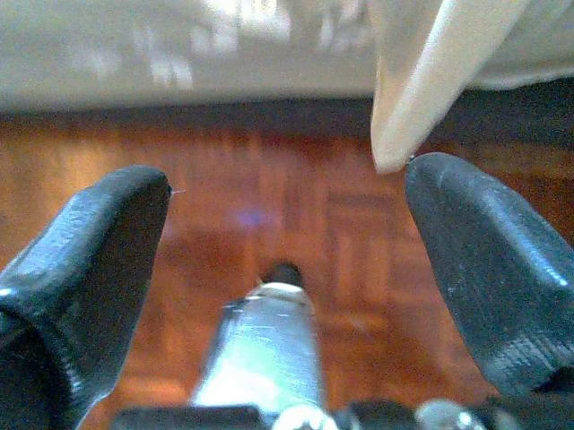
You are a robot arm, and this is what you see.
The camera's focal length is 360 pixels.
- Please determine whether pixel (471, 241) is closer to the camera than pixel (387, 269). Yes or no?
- yes
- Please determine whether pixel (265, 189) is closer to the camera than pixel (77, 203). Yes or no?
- no
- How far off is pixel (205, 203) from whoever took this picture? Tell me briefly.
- About 664 millimeters.
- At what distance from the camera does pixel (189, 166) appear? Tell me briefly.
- Close to 653 millimeters.
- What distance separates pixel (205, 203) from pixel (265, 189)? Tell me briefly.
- Around 112 millimeters.
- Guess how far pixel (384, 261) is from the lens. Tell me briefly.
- About 667 millimeters from the camera.
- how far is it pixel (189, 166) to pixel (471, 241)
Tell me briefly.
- About 626 millimeters.
